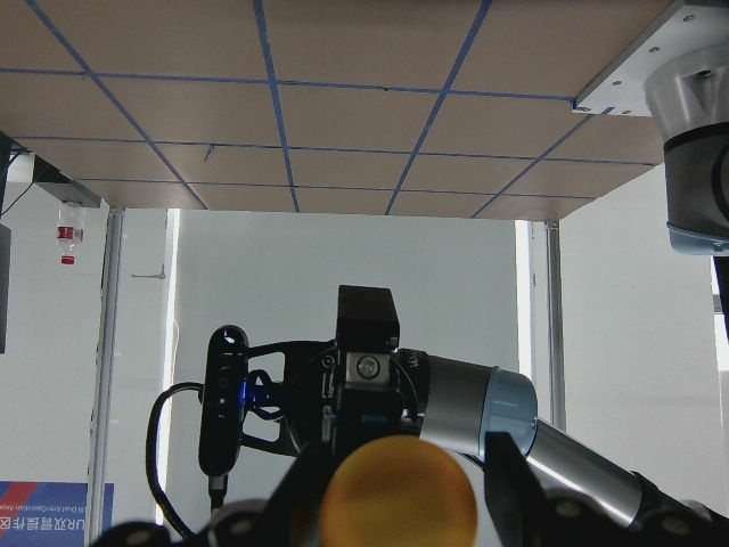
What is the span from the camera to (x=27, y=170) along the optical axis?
1175mm

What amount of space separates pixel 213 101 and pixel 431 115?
33.0cm

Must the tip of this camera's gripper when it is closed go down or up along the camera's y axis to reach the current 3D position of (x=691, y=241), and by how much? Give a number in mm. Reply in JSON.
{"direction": "up", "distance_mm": 99}

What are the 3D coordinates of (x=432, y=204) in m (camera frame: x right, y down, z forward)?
(0.167, -0.179, 1.337)

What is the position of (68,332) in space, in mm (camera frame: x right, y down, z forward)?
(-1322, 252, 2351)

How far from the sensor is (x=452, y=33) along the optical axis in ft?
2.00

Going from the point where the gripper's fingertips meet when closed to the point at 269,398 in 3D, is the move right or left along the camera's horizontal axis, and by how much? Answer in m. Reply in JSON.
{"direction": "left", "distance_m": 0.077}

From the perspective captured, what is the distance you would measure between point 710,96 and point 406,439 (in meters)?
0.65

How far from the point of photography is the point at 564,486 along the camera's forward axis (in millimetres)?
482

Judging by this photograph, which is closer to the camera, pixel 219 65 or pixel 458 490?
pixel 458 490

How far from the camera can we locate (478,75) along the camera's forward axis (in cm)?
70.4

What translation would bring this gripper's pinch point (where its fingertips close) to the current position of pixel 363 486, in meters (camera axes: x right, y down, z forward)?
(-0.013, -0.002, -0.020)

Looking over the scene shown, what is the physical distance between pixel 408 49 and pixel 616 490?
1.738 ft

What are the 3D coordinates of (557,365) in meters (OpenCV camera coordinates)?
(0.577, 0.270, 1.593)

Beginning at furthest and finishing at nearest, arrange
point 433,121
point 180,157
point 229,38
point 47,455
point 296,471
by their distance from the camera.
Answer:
point 47,455
point 180,157
point 433,121
point 229,38
point 296,471

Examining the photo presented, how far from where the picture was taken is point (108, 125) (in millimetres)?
838

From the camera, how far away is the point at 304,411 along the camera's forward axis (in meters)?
0.35

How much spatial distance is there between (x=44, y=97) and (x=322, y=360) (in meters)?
0.64

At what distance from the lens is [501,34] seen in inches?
24.15

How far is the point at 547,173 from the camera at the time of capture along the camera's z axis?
43.57 inches

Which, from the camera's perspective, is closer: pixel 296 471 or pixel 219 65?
pixel 296 471

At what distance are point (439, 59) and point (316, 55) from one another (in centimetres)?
15.4

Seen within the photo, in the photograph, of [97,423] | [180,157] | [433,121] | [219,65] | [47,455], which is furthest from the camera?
[47,455]

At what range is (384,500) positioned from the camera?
13.9 cm

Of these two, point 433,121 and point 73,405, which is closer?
point 433,121

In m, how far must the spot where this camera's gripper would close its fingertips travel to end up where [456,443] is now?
0.30

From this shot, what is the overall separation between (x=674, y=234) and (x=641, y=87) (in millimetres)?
207
